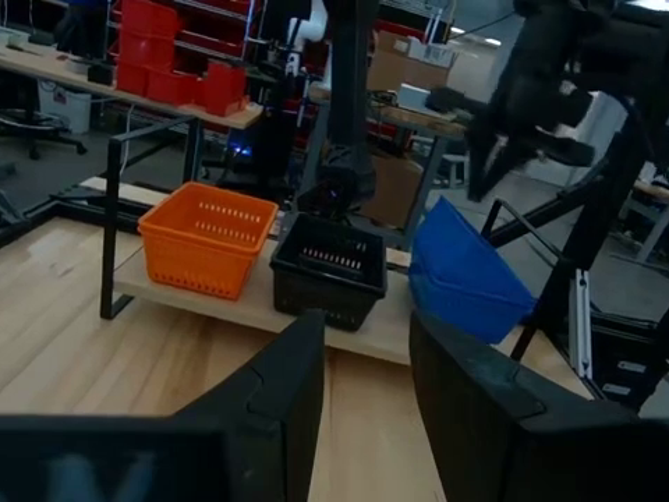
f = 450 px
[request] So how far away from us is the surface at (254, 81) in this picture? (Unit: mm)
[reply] 2424
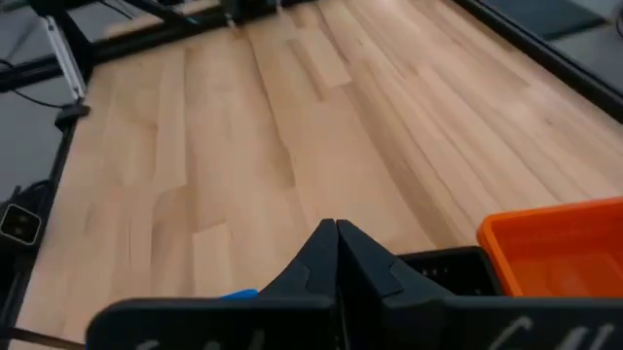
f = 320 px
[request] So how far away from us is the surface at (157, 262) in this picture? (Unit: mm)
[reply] 358
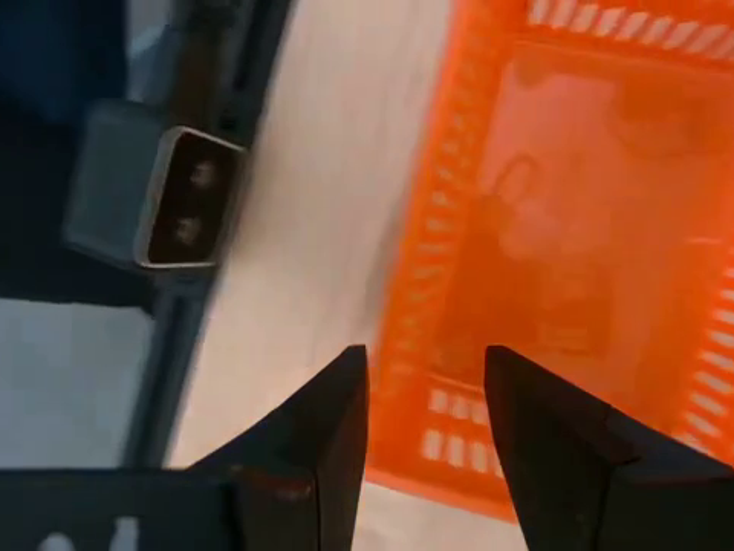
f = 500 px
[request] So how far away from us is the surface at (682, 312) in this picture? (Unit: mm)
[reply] 164
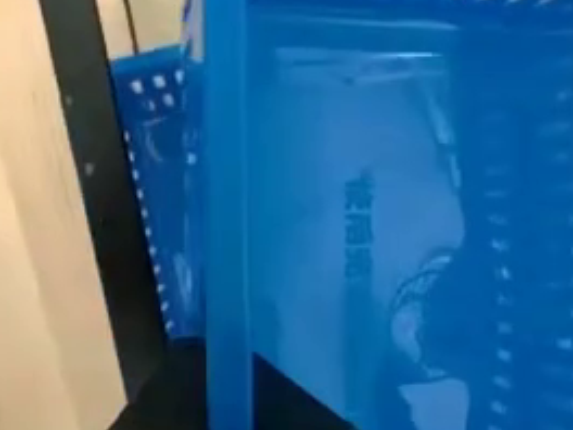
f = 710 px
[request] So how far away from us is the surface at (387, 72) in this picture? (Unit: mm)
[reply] 227
